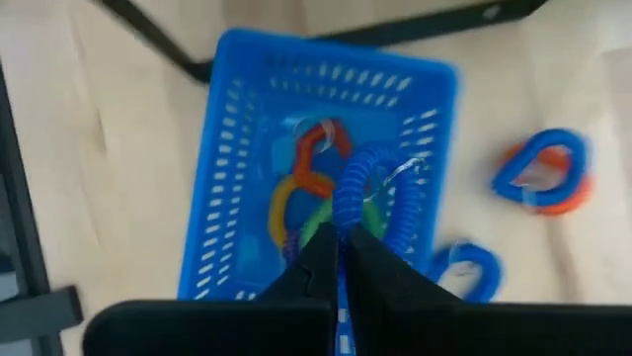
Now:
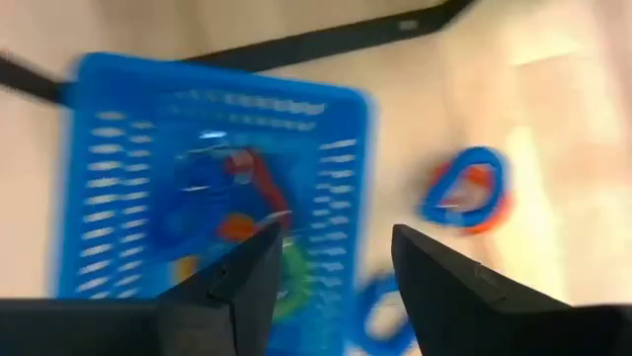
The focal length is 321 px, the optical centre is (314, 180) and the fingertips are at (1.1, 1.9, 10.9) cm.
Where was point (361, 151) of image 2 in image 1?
[447, 121]
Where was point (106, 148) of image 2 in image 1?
[231, 111]
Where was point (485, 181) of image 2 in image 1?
[560, 163]
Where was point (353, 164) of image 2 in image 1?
[435, 132]
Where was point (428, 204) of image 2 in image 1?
[500, 181]
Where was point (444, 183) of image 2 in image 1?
[519, 162]
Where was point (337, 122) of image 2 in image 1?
[423, 96]
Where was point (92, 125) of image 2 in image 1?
[225, 90]
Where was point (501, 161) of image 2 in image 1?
[581, 144]
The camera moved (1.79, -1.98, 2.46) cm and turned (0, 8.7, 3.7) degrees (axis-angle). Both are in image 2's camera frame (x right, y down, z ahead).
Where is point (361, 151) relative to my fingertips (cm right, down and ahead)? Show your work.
Same point in image 1: (447, 121)
Lens distortion: small
Corrected for the turn = (447, 121) rotated by (0, -8.7, -3.7) degrees = (389, 117)
Parallax in y = 117 - 151 = -34 px
Pixels from centre = 117 - 180 = -63 px
Depth = (focal length × move down - pixels from centre × move ahead) / parallax = (321 × (-1.98) - (-63) × 2.46) / (-34) = (-635.58 - (-154.98)) / (-34) = -480.6 / (-34) = 14.1 cm
Right of the camera = (x - centre x) × depth / focal length = (361 - 314) × 14.1 / 321 = 2.1 cm
Down from the camera = (y - centre y) × depth / focal length = (151 - 180) × 14.1 / 321 = -1.3 cm
From the fingertips = (right, down, depth) - fingertips = (2.1, -1.3, 14.1) - (1.1, 1.9, 10.9) = (1.0, -3.2, 3.2) cm
Between the fingers? no
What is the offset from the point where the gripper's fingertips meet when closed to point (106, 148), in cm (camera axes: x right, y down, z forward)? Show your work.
Same point in image 1: (231, 111)
Lens distortion: small
Corrected for the turn = (231, 111) rotated by (0, -8.7, -3.7) degrees = (172, 115)
Parallax in x = 172 - 106 = 66 px
Pixels from centre = 172 - 314 = -142 px
Depth = (focal length × move right - pixels from centre × move ahead) / parallax = (321 × 1.79 - (-142) × 2.46) / 66 = (574.59 - (-349.32)) / 66 = 923.91 / 66 = 14.0 cm
Right of the camera = (x - centre x) × depth / focal length = (106 - 314) × 14.0 / 321 = -9.1 cm
Down from the camera = (y - centre y) × depth / focal length = (148 - 180) × 14.0 / 321 = -1.4 cm
From the fingertips = (right, down, depth) - fingertips = (-9.1, -1.4, 14.0) - (1.1, 1.9, 10.9) = (-10.2, -3.3, 3.1) cm
Between the fingers? no
